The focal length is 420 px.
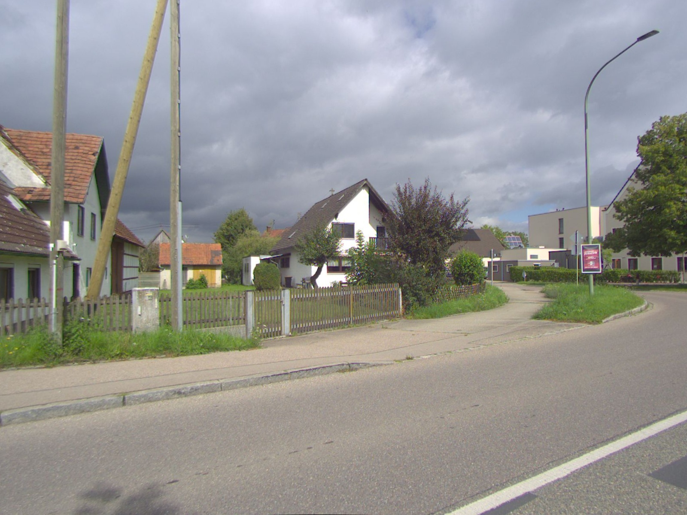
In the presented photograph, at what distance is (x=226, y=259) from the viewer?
4923 centimetres

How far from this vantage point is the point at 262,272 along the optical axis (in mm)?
31696

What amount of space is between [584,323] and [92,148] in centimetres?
1975

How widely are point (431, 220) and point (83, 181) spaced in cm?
1407

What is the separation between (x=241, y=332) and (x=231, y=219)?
2211 inches

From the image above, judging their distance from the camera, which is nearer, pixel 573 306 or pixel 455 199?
pixel 573 306

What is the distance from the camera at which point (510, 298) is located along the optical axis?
69.7ft

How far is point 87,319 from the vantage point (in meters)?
7.43

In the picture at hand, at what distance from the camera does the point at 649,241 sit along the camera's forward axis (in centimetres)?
2887

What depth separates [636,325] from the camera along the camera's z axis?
409 inches

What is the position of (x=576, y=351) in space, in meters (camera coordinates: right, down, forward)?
(3.96, 1.54, 7.41)

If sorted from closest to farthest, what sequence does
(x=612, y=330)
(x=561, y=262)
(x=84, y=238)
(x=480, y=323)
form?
(x=612, y=330)
(x=480, y=323)
(x=84, y=238)
(x=561, y=262)

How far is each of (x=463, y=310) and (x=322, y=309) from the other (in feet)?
20.5

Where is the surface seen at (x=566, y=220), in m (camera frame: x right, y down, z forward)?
(34.80, -5.59, 68.11)

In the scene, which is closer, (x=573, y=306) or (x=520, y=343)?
(x=520, y=343)

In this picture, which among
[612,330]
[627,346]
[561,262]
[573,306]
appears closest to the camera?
[627,346]

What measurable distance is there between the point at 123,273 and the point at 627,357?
30.2m

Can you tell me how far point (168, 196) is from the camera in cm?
882

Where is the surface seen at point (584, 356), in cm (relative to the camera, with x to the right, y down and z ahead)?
(385, 153, 696)

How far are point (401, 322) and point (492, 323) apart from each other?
96.3 inches

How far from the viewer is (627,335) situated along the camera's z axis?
9274 millimetres

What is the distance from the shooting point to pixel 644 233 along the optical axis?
3115cm
